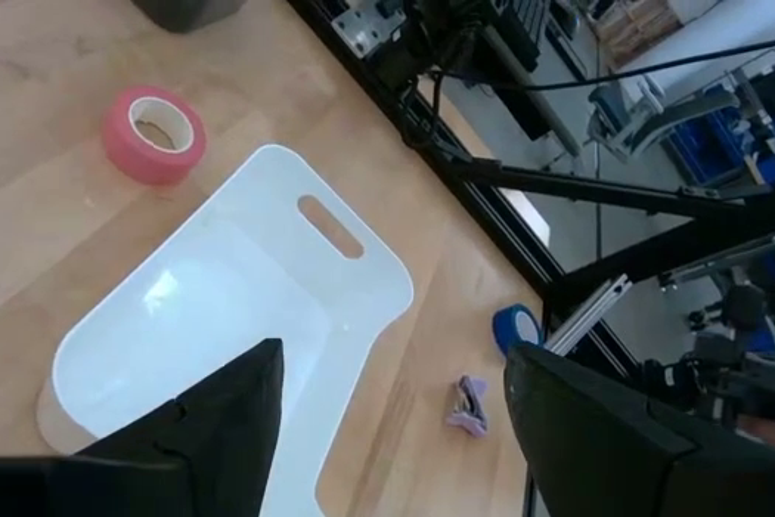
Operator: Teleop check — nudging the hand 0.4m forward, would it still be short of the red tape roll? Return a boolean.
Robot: False
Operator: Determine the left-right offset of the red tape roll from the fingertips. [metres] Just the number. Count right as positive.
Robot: -0.131
